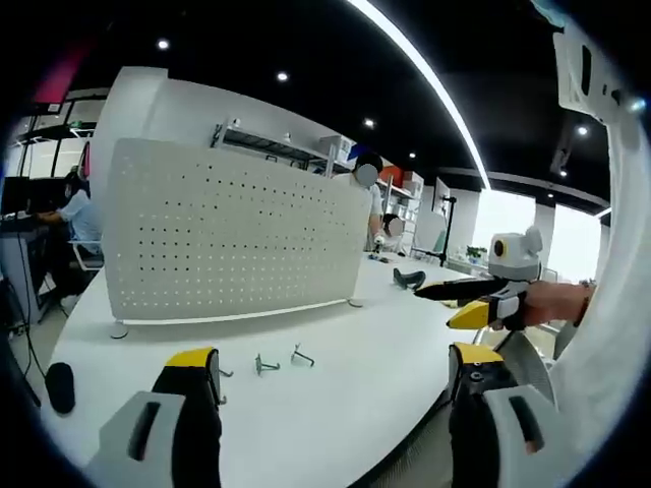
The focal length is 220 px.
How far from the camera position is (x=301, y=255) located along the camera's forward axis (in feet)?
1.804

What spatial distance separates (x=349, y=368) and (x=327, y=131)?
3.787m

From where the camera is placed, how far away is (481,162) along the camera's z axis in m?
3.101

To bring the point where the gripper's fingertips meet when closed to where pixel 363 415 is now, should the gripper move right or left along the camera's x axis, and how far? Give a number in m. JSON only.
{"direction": "right", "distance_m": 0.051}

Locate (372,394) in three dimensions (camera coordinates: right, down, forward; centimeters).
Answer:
(7.0, 24.3, 29.4)

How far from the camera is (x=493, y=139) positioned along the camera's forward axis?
8.851 feet

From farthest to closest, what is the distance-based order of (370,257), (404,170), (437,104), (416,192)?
(404,170), (416,192), (437,104), (370,257)

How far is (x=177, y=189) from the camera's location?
0.315m

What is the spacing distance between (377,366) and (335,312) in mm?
250

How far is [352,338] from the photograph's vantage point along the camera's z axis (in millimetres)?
481

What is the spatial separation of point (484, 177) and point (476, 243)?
1755 mm

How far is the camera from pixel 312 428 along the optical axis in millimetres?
212

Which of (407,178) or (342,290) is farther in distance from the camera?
(407,178)

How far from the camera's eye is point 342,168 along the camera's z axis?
3137 millimetres

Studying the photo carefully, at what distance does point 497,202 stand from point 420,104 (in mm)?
3628

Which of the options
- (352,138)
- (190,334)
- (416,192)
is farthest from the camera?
(416,192)

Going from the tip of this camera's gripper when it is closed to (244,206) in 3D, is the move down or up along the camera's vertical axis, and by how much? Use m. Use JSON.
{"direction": "up", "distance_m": 0.138}

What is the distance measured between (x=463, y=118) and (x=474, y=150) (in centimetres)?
101.4

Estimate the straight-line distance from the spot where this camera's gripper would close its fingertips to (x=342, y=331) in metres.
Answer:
0.410

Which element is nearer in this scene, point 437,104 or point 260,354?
point 260,354

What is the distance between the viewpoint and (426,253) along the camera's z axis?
2098mm

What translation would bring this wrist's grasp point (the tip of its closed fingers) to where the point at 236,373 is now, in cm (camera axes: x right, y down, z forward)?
(-15.2, 15.4, 16.1)

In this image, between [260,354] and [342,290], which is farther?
[342,290]

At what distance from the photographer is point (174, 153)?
29.0 cm

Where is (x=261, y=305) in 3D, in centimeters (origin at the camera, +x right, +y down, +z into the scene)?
(-17.0, 14.0, 50.2)

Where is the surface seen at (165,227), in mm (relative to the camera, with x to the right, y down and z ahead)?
(-311, -41, 315)

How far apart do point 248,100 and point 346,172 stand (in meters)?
1.934
